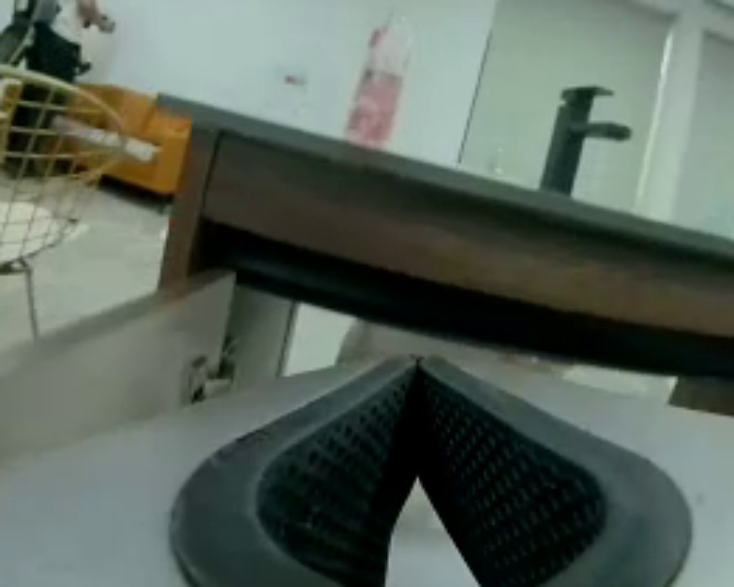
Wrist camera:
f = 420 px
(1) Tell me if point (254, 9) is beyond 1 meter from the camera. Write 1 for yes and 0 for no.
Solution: 1
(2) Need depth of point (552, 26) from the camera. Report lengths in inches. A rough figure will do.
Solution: ~102 inches
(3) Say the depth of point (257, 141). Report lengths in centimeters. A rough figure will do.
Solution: ~22 centimeters
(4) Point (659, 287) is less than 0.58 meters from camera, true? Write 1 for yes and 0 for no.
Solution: 1
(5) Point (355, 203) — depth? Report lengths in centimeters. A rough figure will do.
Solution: ~23 centimeters
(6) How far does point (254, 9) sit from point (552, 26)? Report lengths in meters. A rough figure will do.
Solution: ~2.35 meters
